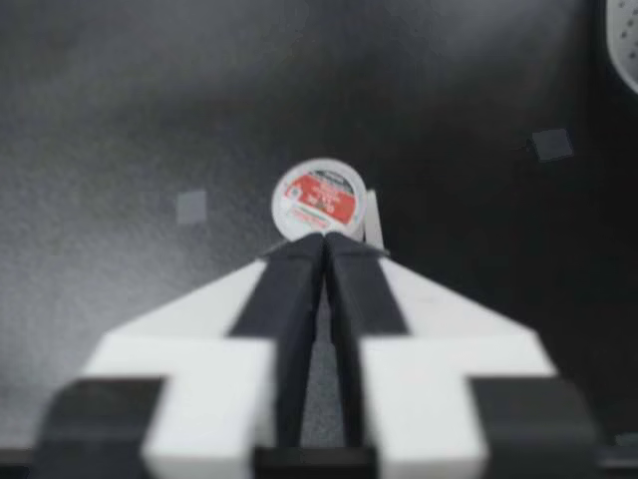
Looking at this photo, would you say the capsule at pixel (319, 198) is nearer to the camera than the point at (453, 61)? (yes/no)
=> Yes
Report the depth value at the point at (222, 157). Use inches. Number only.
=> 16
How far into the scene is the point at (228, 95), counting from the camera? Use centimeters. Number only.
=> 42
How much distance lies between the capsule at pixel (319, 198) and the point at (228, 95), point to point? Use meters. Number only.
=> 0.13
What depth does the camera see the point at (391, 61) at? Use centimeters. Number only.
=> 40
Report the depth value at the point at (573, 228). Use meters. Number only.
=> 0.34
